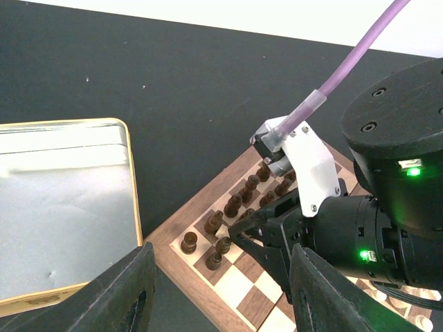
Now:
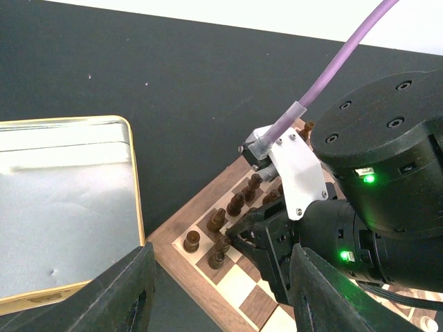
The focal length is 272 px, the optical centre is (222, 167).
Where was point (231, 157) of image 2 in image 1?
[228, 159]
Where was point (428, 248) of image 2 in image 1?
moved
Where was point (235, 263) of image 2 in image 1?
[232, 264]
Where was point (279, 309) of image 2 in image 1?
[277, 309]
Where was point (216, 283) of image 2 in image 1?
[213, 284]
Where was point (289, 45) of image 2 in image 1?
[286, 48]
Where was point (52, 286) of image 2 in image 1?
[50, 287]
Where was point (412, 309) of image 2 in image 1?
[408, 308]
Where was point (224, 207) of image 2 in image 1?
[221, 209]
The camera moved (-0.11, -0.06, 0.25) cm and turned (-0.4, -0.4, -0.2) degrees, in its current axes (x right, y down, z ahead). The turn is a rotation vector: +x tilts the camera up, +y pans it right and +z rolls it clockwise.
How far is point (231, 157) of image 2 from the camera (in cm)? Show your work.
Match in image 1: (228, 159)
Lens distortion: small
Corrected for the turn = (228, 159) rotated by (0.4, 0.4, 0.2) degrees = (230, 157)
Shift in x = 230 - 231 = -1 px, too small to triangulate
Estimated depth: about 38.8 cm
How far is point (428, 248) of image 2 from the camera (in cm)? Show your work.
Match in image 1: it moved, so can't triangulate
Estimated depth: about 13.6 cm
